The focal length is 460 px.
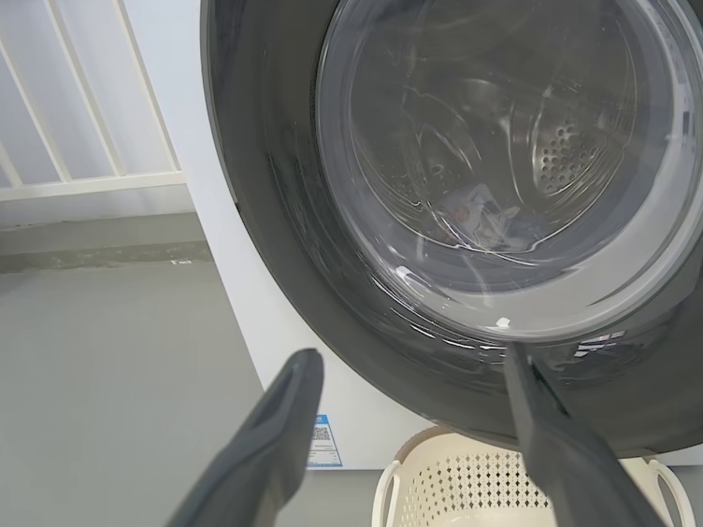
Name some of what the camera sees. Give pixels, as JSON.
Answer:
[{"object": "white railing", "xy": [18, 91]}]

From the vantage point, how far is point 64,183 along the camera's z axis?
1.400 meters

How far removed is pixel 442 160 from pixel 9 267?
1495 mm

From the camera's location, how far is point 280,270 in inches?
16.81

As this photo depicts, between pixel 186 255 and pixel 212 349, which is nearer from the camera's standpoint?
pixel 212 349

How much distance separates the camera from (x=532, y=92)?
361mm

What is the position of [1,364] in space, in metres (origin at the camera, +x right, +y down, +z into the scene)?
(-0.724, 0.213, 1.044)

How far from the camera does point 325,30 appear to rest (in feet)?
1.192

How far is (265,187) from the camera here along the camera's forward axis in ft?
1.308

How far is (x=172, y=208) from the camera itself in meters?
1.424

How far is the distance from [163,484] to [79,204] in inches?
42.11

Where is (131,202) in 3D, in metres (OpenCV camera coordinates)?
(-0.626, -0.174, 1.427)

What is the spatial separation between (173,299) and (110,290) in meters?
0.230

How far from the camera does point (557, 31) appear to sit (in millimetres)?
331

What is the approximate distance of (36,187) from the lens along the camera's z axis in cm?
144.1

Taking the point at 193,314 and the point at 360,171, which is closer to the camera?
the point at 360,171

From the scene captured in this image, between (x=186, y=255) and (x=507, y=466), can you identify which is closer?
(x=507, y=466)

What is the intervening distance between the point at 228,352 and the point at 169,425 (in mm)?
171
